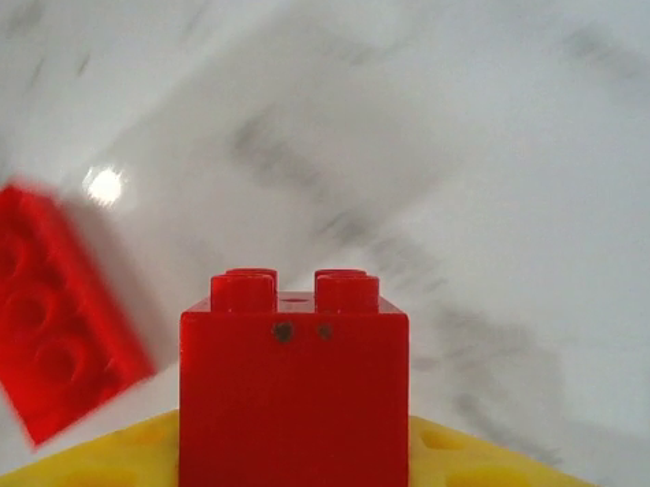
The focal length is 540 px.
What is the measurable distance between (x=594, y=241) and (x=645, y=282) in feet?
0.05

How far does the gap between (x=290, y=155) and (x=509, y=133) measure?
2.39 inches

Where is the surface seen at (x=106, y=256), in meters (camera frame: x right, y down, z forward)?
(-0.065, 0.004, 0.157)

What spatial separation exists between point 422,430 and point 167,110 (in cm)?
11.9

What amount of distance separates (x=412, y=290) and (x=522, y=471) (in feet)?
0.26

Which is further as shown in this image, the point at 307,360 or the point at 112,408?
the point at 112,408

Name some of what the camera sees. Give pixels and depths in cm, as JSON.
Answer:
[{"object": "red brick", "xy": [293, 424], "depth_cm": 7.1}]

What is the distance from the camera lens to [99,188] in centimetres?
15.9

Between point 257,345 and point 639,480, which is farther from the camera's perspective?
point 639,480

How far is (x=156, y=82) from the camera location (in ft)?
0.52

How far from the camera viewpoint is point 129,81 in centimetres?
16.0

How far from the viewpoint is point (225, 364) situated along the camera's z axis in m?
0.07

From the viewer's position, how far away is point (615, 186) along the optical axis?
14.7 centimetres

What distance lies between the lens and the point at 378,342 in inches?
2.88

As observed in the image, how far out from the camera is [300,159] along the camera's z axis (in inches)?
6.08

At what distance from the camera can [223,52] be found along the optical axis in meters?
0.16

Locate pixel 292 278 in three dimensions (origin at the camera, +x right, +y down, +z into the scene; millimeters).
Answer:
(-9, 10, 152)
